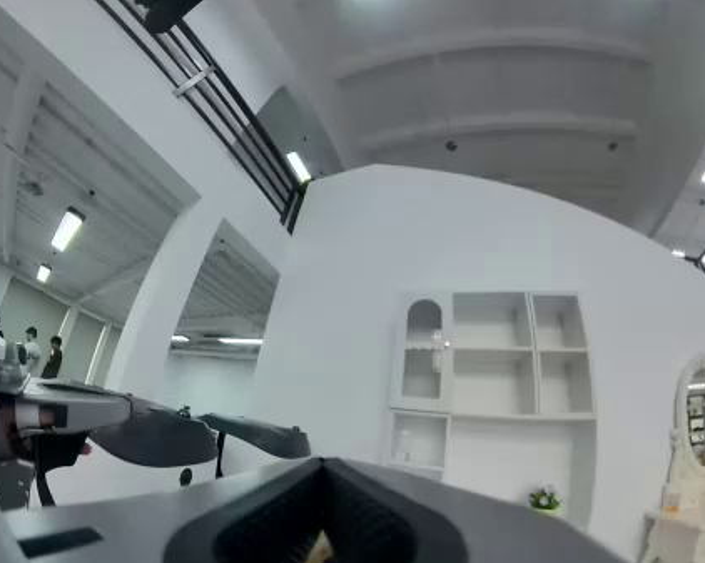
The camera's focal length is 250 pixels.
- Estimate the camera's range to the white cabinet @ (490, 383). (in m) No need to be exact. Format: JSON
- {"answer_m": 1.2}
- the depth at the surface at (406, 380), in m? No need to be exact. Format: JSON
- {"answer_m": 1.1}
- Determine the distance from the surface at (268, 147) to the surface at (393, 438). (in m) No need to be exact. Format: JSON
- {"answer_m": 2.9}
